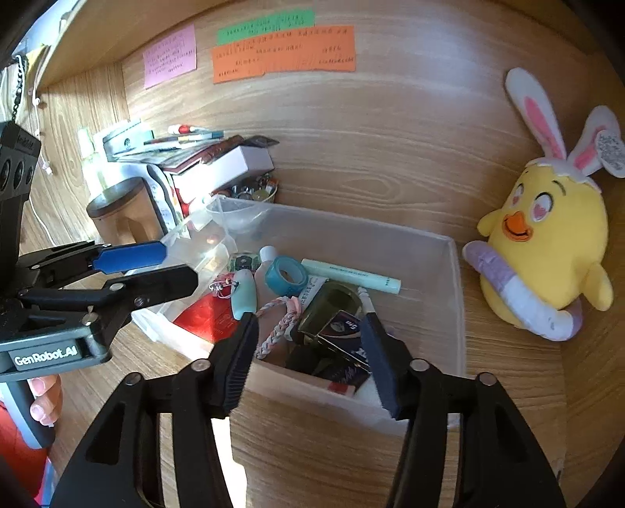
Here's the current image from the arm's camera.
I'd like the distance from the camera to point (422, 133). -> 23.4 centimetres or so.
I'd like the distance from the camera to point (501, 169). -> 21.1 centimetres or so.
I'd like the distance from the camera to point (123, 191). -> 22.2 centimetres or so.
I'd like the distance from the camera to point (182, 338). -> 13.0 centimetres or so.
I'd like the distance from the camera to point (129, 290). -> 9.0 centimetres or so.
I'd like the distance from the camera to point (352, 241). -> 23.1 centimetres or so.
